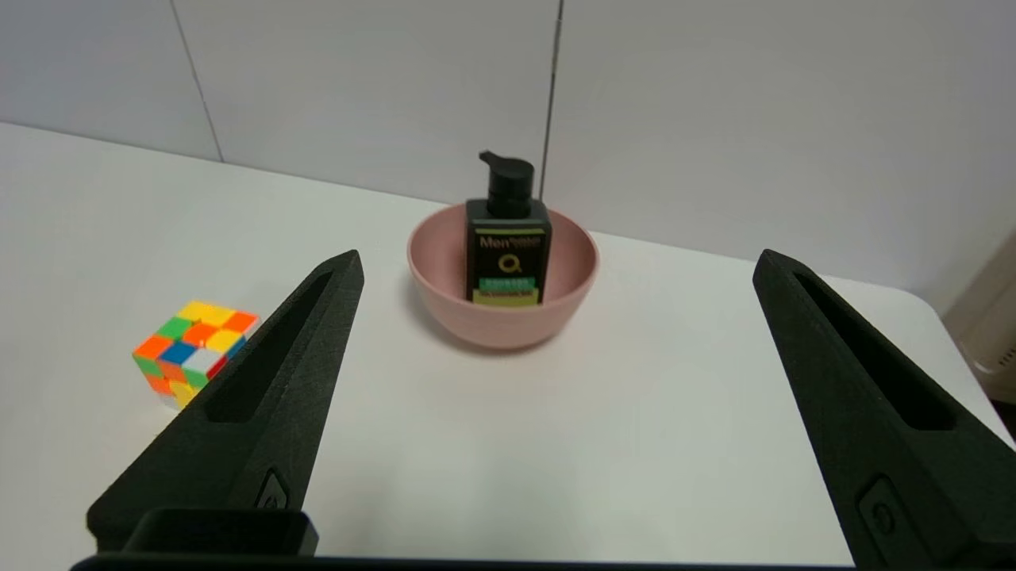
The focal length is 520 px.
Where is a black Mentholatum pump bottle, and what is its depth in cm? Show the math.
Location: (506, 219)
Opposite edges: (467, 228), (551, 228)
Size in pixels = 551 - 467 = 84 px
Real size ~ 6.1 cm
Depth = focal length * real size / size in pixels = 520 * 6.1 / 84 = 37.8 cm
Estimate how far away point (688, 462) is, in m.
0.35
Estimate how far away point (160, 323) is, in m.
0.43
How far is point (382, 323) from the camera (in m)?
0.44
